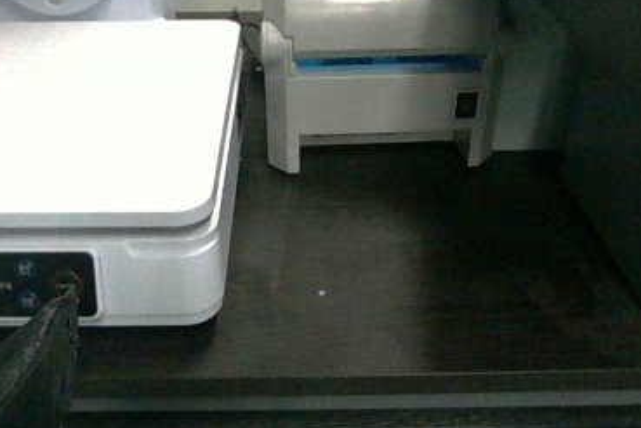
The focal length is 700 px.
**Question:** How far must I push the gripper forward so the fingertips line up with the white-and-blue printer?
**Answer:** 0.386 m

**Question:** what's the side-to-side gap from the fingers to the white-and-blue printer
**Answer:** 0.052 m right

